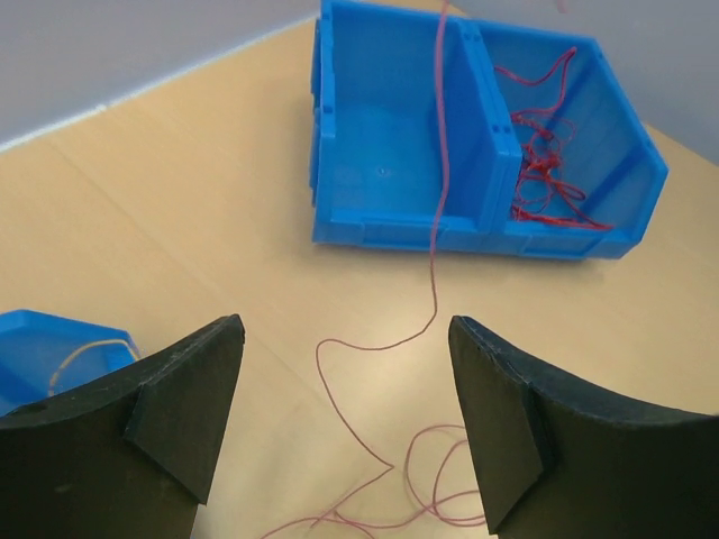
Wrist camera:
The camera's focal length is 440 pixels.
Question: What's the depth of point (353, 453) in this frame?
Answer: 12.5 in.

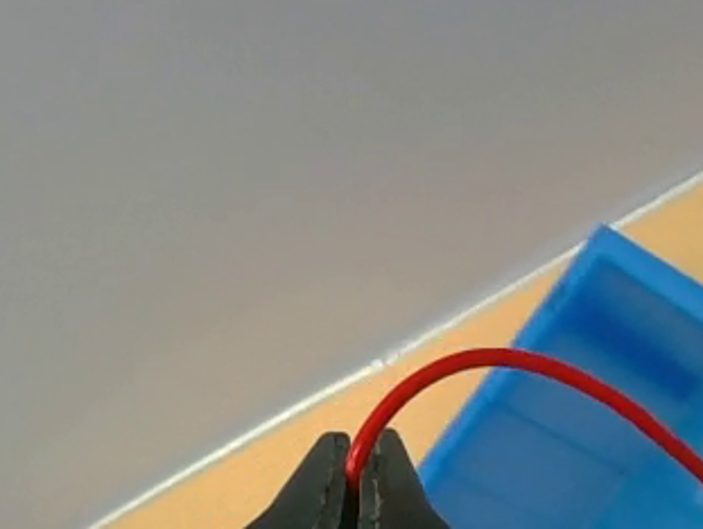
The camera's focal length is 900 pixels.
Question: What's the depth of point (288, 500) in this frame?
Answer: 4.2 in.

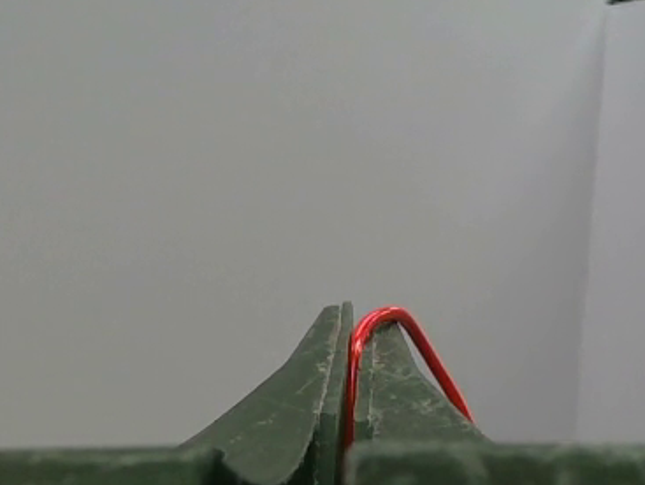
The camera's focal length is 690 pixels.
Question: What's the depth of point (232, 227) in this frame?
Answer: 27.8 in.

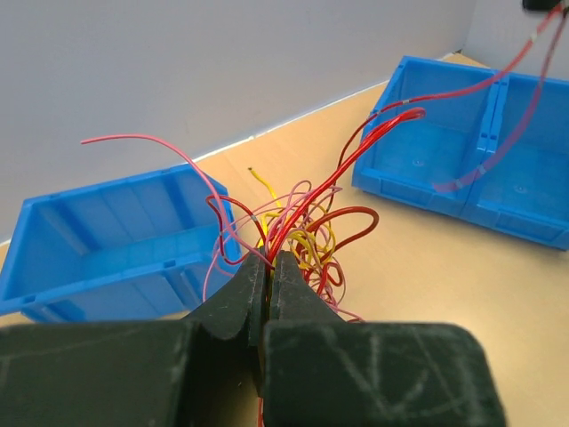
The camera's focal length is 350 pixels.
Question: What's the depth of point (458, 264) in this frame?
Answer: 17.5 in.

